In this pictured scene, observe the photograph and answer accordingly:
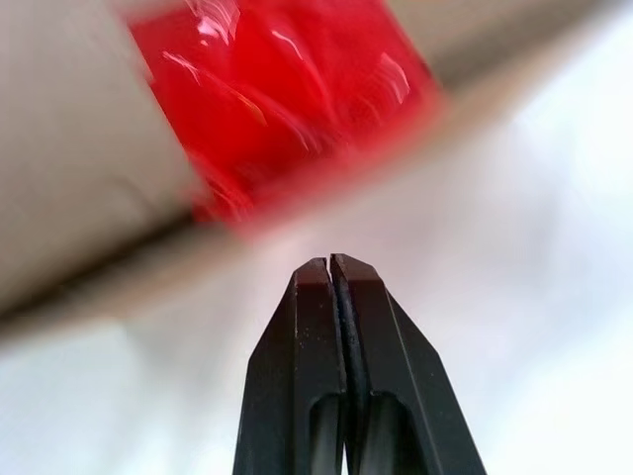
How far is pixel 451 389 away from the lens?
0.060 meters

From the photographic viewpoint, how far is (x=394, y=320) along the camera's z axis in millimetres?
69

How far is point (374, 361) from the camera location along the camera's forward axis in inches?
2.40

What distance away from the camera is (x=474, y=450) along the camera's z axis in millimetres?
54

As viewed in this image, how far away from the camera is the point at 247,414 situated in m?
0.056

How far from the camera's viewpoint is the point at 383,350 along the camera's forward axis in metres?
0.063

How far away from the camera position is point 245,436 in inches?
2.12

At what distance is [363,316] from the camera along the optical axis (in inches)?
2.69
